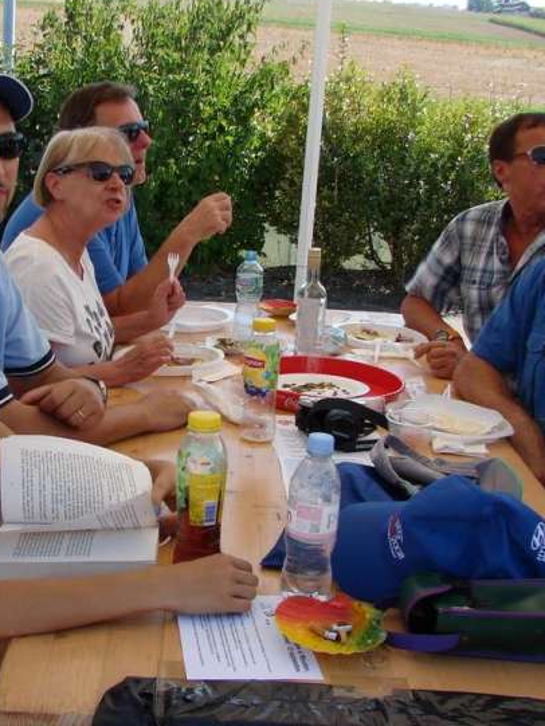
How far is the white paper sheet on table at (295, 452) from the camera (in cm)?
224.4
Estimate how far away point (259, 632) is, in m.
1.355
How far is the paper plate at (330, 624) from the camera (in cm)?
138.4
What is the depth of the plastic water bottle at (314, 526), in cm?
152.1
